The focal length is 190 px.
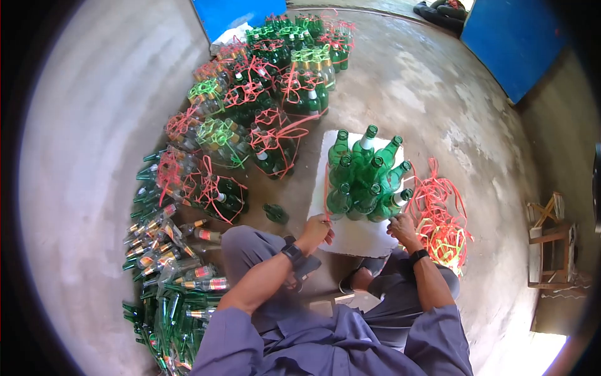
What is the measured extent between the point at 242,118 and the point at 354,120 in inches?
23.82

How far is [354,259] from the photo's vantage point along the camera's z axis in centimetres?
84.4

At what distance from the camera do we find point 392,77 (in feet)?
3.72

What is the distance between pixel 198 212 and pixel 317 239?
764 millimetres

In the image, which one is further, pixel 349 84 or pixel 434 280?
pixel 349 84

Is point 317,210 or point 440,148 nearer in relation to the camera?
point 317,210

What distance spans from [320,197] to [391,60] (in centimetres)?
129.5

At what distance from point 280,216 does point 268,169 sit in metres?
0.23

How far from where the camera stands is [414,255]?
411mm

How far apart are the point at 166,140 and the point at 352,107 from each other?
48.68 inches

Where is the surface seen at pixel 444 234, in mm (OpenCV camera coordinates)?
(623, 218, 750)

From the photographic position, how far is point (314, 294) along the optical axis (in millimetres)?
764

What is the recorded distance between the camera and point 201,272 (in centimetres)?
73.5

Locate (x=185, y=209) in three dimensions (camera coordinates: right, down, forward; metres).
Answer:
(-0.725, 0.122, 0.912)

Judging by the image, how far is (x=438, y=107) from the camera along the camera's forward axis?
3.385 feet

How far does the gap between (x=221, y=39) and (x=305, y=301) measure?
6.134 ft

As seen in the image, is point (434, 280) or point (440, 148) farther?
point (440, 148)

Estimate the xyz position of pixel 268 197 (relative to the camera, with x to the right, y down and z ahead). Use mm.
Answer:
(-218, 47, 919)

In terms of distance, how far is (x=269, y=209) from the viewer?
0.64 metres

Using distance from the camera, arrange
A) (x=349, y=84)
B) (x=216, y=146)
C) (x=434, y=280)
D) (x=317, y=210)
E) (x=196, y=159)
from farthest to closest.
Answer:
(x=349, y=84), (x=196, y=159), (x=216, y=146), (x=317, y=210), (x=434, y=280)

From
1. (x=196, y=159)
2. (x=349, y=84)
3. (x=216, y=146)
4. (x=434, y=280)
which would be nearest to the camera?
(x=434, y=280)

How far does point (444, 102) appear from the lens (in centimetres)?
104.5

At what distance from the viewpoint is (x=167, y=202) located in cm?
87.5
